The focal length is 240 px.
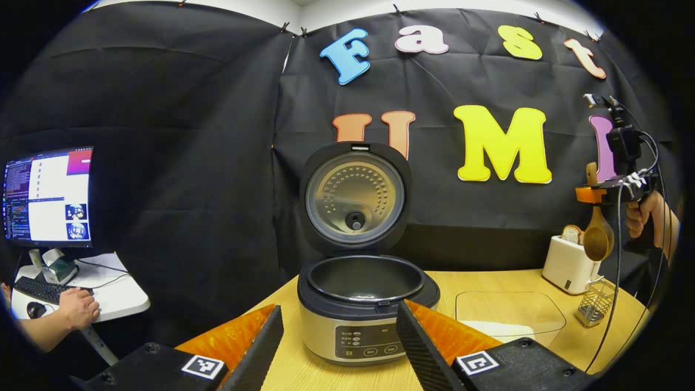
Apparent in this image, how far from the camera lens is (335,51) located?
34.61 inches

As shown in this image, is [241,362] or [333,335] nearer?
[241,362]

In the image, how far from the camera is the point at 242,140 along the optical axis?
84.1cm

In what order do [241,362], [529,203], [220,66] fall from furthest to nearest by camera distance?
[220,66] > [529,203] > [241,362]

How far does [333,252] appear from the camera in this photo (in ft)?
1.456

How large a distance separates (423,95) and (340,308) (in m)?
0.785

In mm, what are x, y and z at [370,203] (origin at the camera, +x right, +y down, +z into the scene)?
(44, 17, 450)

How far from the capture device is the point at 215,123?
764 millimetres

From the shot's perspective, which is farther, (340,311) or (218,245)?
(218,245)

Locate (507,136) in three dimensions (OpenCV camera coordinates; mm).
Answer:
(500, -219, 583)

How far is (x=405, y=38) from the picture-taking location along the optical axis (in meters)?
0.740

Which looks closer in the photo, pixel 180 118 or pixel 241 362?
pixel 241 362

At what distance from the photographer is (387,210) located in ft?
1.491

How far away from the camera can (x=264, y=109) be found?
90.2 centimetres

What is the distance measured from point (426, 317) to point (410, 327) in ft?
0.041

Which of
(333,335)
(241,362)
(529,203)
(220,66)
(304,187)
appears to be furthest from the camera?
(220,66)

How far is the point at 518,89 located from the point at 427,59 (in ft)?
1.165

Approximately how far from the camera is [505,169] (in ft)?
1.967

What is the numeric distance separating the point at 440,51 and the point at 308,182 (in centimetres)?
78.5

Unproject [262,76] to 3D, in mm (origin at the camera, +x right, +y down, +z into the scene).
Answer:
(-377, -622, 885)

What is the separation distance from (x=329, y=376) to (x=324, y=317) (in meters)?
0.132

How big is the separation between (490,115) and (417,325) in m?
0.756

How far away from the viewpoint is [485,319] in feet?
1.188
